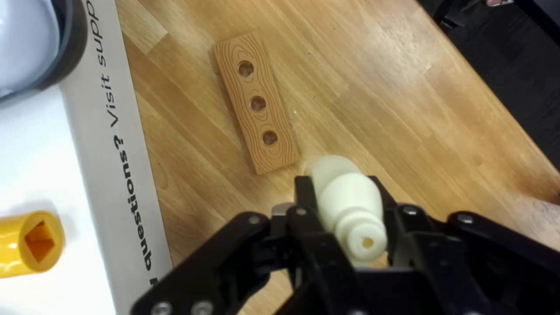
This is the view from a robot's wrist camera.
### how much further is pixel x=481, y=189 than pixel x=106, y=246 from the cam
The gap is 11.5 cm.

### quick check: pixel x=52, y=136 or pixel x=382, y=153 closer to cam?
Pixel x=52, y=136, it seems.

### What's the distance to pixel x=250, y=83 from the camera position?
26.6 cm from the camera.

